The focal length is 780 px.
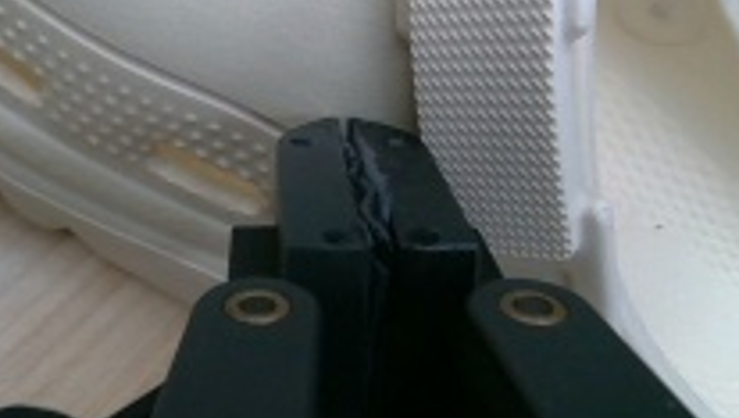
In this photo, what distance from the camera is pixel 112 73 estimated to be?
10.6 cm

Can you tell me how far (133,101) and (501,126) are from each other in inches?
2.03

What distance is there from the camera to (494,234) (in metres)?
0.109

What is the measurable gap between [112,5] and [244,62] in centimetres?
2.0

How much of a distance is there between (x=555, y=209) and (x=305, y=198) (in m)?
0.034

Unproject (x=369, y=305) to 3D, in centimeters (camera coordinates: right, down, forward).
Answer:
(0.0, 1.0, 8.4)

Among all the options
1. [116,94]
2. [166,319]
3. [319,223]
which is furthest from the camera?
[166,319]

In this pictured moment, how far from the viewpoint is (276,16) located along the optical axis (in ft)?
0.357

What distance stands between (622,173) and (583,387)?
131 mm

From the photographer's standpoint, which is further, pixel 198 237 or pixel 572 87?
pixel 198 237

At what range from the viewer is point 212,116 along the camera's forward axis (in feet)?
0.364

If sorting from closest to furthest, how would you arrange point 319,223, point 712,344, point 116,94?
point 319,223
point 116,94
point 712,344

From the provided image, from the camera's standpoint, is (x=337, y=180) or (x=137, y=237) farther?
(x=137, y=237)

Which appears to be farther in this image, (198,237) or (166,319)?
(166,319)

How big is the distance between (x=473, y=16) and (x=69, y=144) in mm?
63

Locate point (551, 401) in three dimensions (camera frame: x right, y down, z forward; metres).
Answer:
(0.014, 0.015, 0.065)

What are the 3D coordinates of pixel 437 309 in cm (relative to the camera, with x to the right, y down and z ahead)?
(0.7, 1.1, 8.4)

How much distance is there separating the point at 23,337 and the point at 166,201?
42 mm

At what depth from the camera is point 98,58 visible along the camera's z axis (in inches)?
4.14

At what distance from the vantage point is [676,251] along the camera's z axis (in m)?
0.187

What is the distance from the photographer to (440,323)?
8.5 centimetres

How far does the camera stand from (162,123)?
11.2cm

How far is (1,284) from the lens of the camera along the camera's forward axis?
0.445ft
